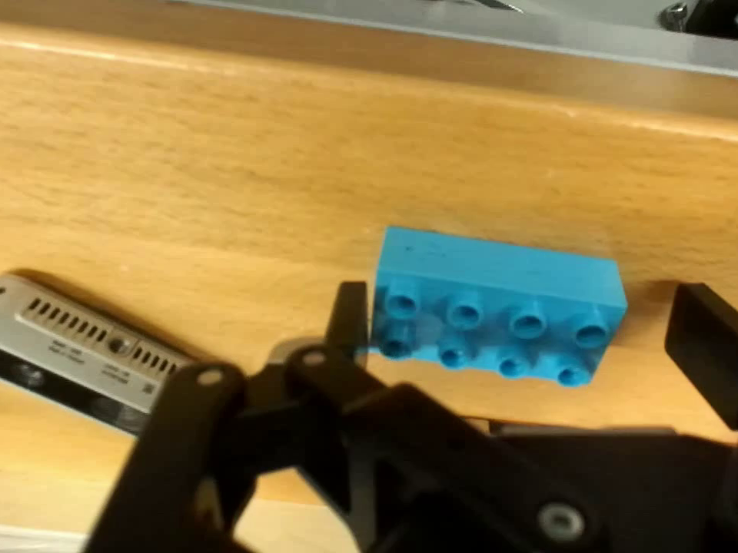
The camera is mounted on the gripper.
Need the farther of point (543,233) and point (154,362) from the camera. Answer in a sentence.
Of point (543,233) and point (154,362), the one with the larger depth is point (154,362).
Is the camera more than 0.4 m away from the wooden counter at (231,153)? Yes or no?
no
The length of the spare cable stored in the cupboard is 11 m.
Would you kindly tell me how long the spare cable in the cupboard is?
11 m.
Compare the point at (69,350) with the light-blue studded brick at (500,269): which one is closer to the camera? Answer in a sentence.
Of the two, the point at (69,350) and the light-blue studded brick at (500,269), the one nearest the camera is the light-blue studded brick.
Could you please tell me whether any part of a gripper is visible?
Yes, dark parts of a gripper are visible.
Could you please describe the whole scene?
A blue toy brick with round studs lies on a light wooden surface, between the dark fingers of a gripper. To the left is part of a silver-and-black device with slots along it, and a grey metallic edge runs along the top of the view.
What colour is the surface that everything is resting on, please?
Light yellowish brown.
